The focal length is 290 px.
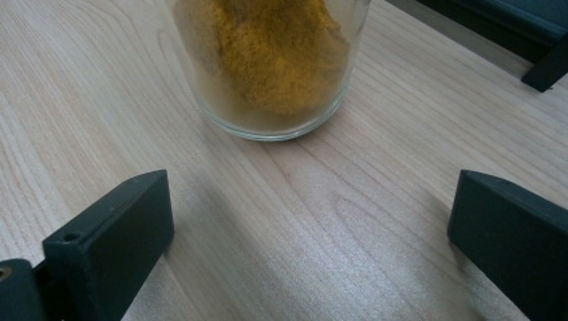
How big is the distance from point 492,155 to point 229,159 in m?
0.104

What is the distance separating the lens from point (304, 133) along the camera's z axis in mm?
113

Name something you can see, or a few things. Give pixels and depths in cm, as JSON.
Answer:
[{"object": "jar", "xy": [268, 74], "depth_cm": 8.5}]

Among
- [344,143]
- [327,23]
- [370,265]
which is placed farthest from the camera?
[344,143]

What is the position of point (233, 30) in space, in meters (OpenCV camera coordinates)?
(-0.012, -0.033, 0.073)

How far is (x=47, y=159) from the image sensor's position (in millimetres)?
116

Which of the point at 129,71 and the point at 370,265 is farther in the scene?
the point at 129,71

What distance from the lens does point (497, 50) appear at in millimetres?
142

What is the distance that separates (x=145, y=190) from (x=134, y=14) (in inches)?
5.23

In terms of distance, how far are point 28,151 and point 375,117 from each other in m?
0.144

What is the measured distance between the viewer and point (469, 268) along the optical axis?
95 millimetres

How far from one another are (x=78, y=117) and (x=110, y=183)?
3.9 centimetres

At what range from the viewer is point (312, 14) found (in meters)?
0.071

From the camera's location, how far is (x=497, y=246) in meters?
0.069

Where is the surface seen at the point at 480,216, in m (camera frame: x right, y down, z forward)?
(0.050, 0.014, 0.074)

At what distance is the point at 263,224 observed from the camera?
10.3 cm

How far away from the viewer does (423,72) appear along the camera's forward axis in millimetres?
136

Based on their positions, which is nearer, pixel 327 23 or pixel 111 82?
pixel 327 23
